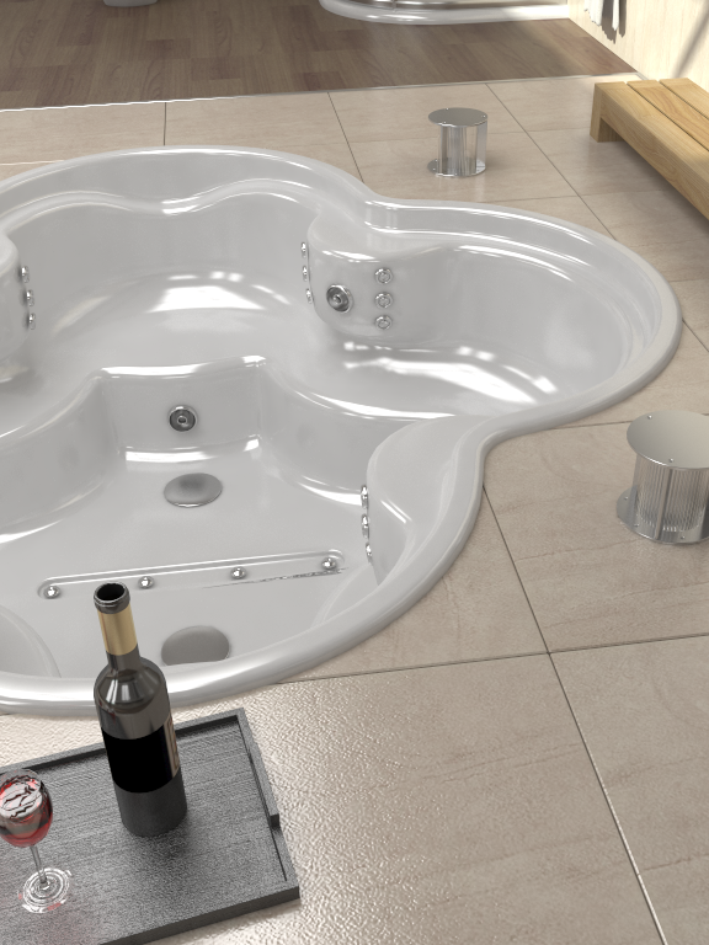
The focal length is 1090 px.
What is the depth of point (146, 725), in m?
1.042
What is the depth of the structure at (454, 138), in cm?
277.6
